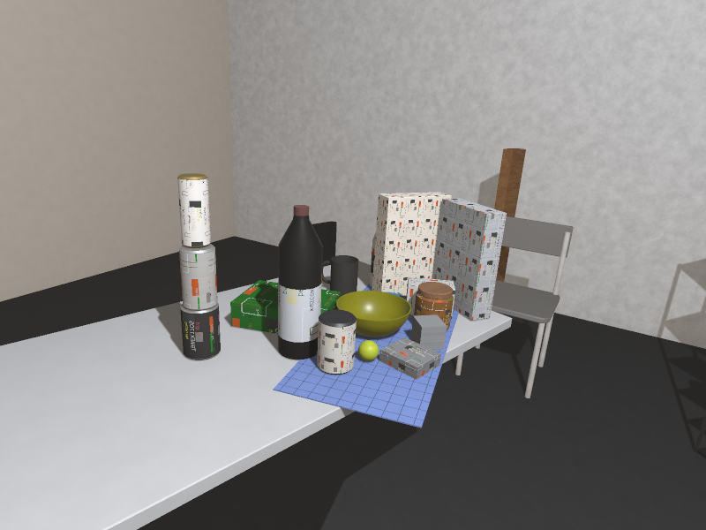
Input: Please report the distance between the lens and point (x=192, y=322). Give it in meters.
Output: 0.92
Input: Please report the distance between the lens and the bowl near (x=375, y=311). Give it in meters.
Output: 1.17
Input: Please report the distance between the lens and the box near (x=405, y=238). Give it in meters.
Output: 1.27
